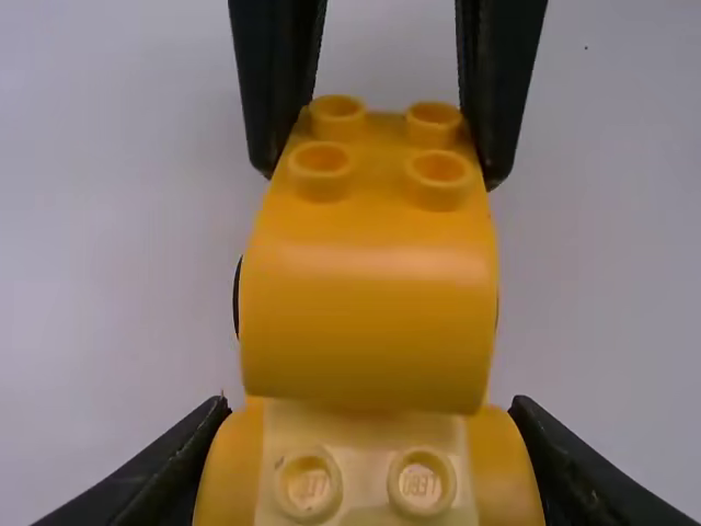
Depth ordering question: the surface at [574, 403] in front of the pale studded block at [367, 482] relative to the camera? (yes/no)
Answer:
No
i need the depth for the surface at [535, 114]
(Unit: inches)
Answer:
Close to 7.0 in.
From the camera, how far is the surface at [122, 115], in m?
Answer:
About 0.187 m from the camera.
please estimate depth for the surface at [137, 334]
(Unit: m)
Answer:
Maybe 0.123 m.
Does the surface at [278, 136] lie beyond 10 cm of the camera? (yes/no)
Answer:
No
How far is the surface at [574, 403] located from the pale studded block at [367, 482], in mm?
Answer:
That's roughly 71 mm.
